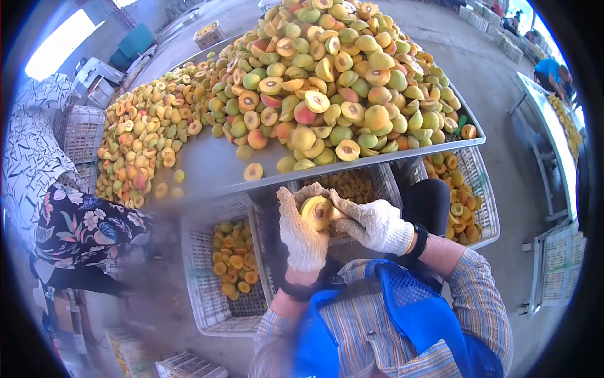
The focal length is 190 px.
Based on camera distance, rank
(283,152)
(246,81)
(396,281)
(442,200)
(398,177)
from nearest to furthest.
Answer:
(396,281)
(442,200)
(246,81)
(283,152)
(398,177)

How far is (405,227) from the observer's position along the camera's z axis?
0.30 meters

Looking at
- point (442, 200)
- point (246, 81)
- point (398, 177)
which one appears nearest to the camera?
point (442, 200)

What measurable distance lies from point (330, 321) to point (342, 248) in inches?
23.19

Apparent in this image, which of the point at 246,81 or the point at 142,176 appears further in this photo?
the point at 142,176

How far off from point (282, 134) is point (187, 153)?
41.6cm

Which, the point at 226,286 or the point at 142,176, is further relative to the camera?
the point at 226,286

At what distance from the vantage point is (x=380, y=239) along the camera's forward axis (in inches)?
11.16

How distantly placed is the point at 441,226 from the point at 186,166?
0.86 metres

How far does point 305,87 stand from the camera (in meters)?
0.48

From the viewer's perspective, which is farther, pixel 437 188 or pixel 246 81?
pixel 246 81

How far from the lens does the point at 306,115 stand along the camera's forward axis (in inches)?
18.60

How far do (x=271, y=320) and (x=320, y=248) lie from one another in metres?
0.17

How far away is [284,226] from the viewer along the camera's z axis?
0.972 feet

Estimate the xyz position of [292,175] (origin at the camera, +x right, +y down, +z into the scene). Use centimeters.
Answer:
(-1.0, -3.0, 50.0)

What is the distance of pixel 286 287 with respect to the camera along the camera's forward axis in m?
0.30

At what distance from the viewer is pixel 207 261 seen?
79.1cm

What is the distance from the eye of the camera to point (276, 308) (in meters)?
0.29

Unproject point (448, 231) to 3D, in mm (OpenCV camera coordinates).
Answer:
(654, 188, 621)

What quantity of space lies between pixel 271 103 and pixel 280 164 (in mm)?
176

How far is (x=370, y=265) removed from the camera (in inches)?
15.93

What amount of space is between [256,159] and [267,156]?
39 mm

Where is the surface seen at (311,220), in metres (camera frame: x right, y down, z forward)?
(0.025, 0.056, 0.317)
